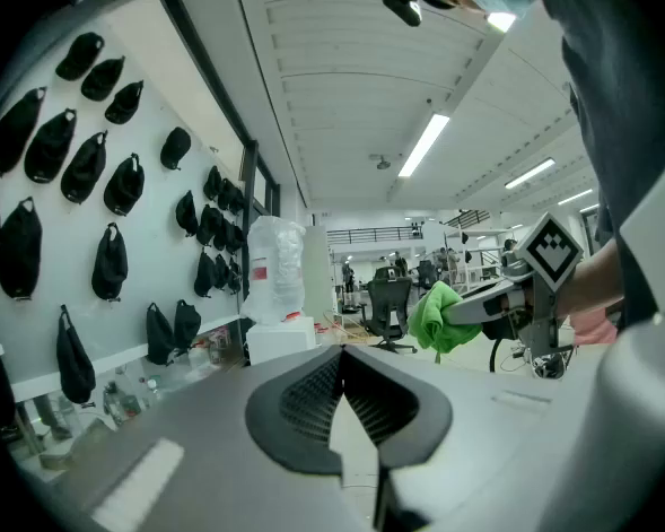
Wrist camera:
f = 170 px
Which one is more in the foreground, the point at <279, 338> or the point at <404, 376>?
point at <404, 376>
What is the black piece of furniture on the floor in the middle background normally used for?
Sitting on
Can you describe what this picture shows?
A fisheye view from a gripper shows its dark jaws in a bright, high-ceilinged room, with black bags hanging on a wall at left and a person's arm at right by a device holding a green cloth.
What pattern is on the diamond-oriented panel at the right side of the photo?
It has a pixelated black-and-white pattern of squares, like a fiducial marker.
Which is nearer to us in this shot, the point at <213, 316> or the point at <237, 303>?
point at <213, 316>
